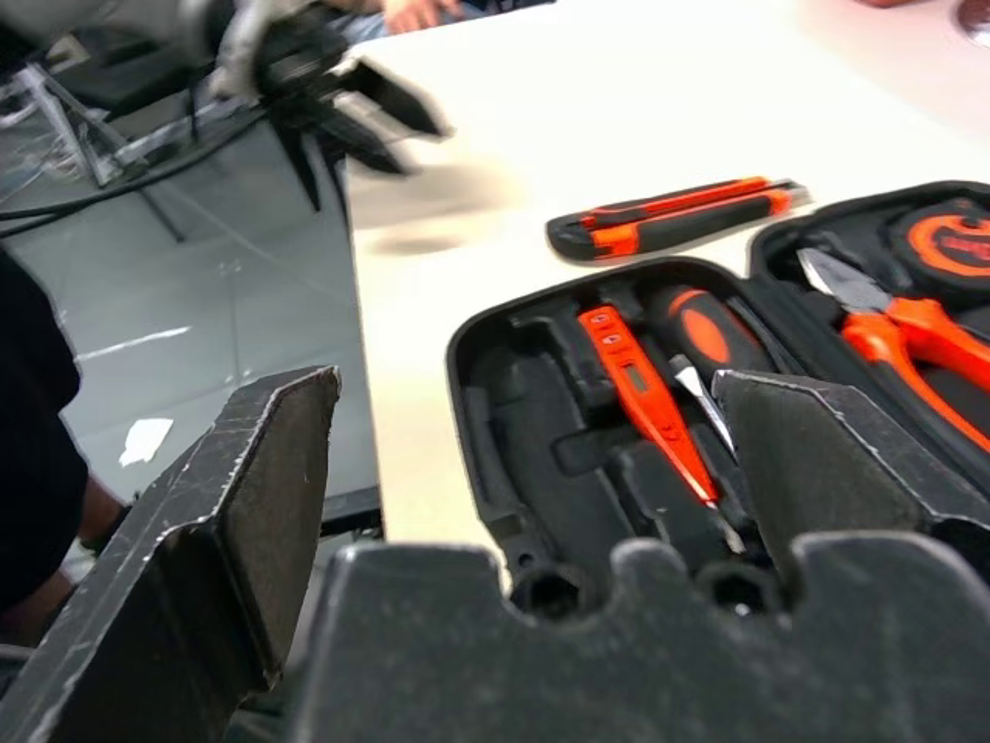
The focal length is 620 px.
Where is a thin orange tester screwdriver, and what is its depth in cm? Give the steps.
Position in the image: (644, 381)
Opposite edges: (630, 417), (672, 396)
Span in the image = sqrt((672 - 630)**2 + (417 - 396)**2) = 47 px
Real span ~ 2.0 cm
Depth = focal length * real span / span in the image = 620 * 2.0 / 47 = 26.4 cm
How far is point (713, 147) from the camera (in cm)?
40.3
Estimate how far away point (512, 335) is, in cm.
28.3
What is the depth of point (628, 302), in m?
0.282
